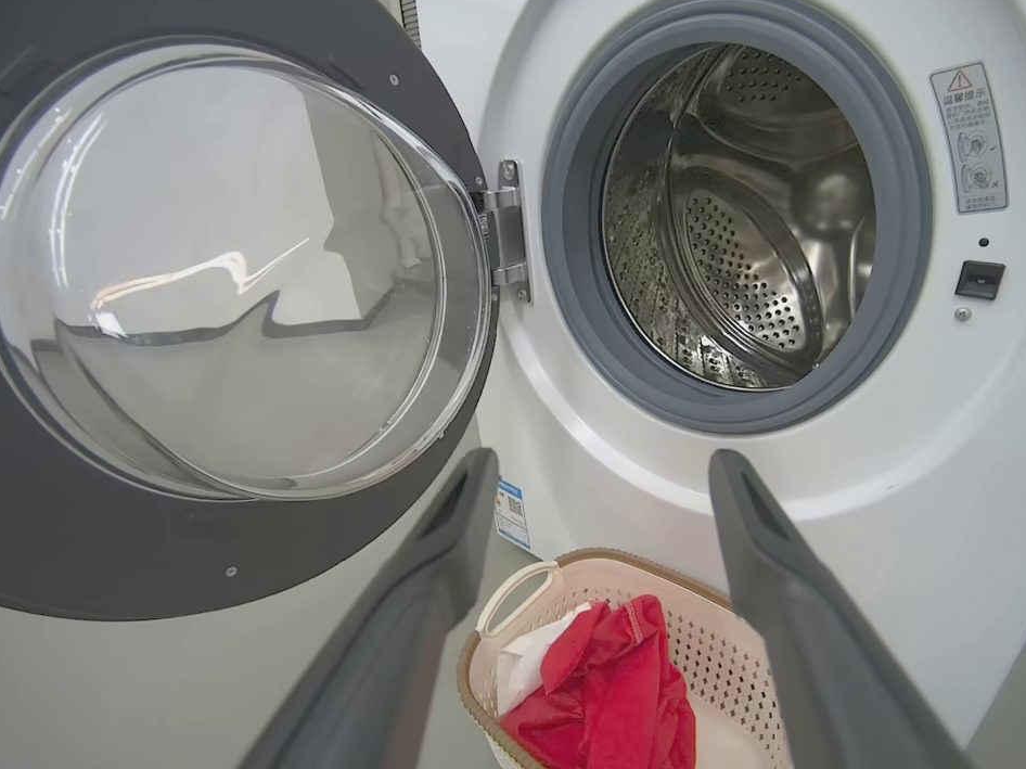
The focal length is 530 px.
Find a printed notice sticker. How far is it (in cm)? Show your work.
Location: (960, 84)
Edge pixels: (957, 68), (987, 211)
Span in the image = √((987 − 957)² + (211 − 68)²) = 146 px
Actual span ≈ 7.9 cm
Distance from the camera = focal length × actual span ÷ span in the image = 530 × 7.9 ÷ 146 = 28.7 cm
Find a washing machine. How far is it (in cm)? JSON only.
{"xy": [796, 228], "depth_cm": 69.6}
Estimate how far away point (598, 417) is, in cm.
56.2
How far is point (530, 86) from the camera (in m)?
0.460
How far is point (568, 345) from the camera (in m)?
0.554
